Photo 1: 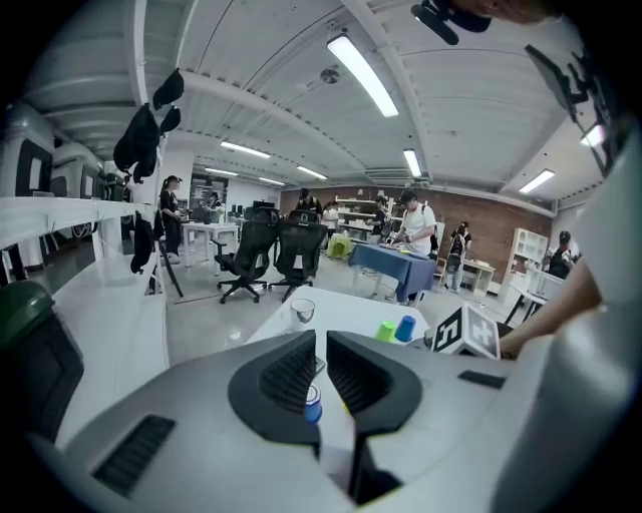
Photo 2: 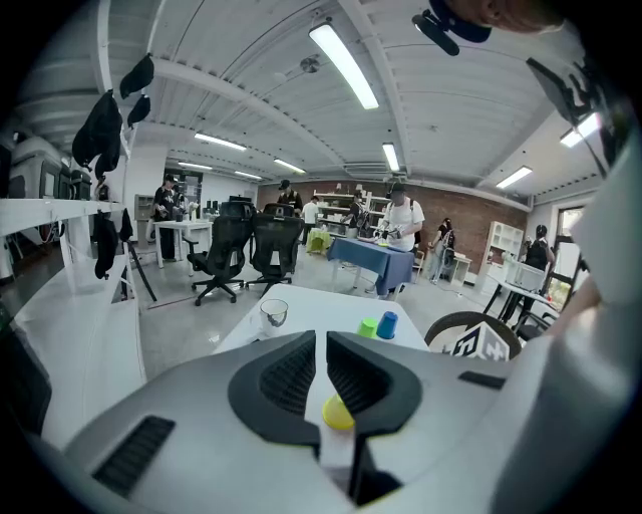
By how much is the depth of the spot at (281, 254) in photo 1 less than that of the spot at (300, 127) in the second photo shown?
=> 80 centimetres.
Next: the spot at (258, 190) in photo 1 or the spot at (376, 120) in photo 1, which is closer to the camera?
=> The spot at (376, 120) in photo 1.
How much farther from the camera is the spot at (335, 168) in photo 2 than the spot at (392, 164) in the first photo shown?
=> 110 centimetres.
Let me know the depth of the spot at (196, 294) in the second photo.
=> 151 centimetres.
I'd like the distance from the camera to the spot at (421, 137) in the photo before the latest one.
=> 183 centimetres.
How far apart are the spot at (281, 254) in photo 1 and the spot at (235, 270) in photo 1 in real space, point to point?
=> 53 centimetres.
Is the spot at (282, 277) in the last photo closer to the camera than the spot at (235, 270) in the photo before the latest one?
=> No.
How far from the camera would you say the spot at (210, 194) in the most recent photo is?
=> 496 centimetres.
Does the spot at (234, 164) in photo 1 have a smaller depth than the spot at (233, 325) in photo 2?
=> No.
